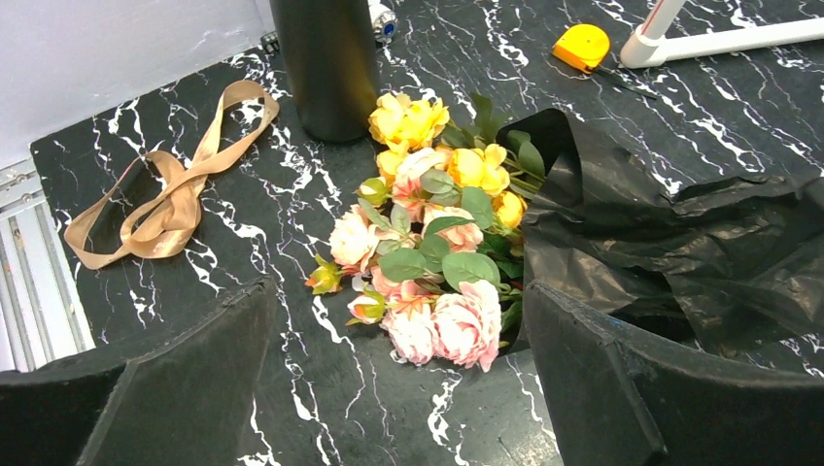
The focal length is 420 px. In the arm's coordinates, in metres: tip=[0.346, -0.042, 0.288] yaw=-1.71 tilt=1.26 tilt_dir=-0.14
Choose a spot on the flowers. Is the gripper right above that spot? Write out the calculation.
Flowers: at (429, 263)
Going straight down, the gripper lands at: (398, 362)
Offset right in the image ≈ 0.027 m
Offset up in the image ≈ 0.082 m
Image right, in the arm's axes = (cos(yaw), sin(yaw)) = (cos(-1.71), sin(-1.71)) = (-0.139, -0.990)
Image up, in the arm's axes = (-sin(yaw), cos(yaw)) = (0.990, -0.139)
Move = offset right × image right + offset up × image up = 0.027 × (-0.139, -0.990) + 0.082 × (0.990, -0.139) = (0.077, -0.038) m
New position = tip + move = (0.346, -0.042) + (0.077, -0.038) = (0.423, -0.080) m
Length of the move = √(0.077² + (-0.038)²) = 0.086 m
Lined up (within 0.02 m)? 0.086 ≥ 0.02, so no
